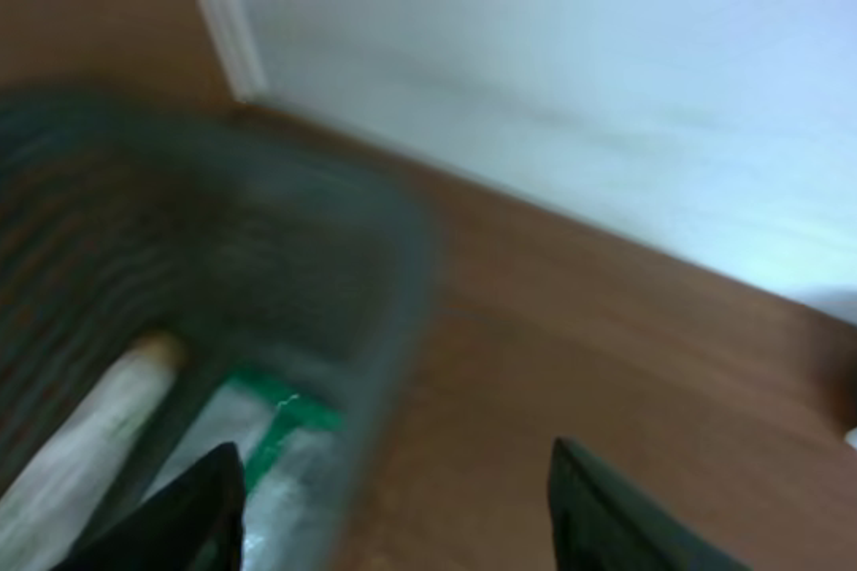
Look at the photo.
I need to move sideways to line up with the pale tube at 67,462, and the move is 263 millimeters left.
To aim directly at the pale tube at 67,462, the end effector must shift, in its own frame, down.
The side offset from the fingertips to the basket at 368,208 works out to 16 millimeters left.
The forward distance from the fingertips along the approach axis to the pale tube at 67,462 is 230 millimeters.
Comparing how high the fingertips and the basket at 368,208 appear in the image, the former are lower.
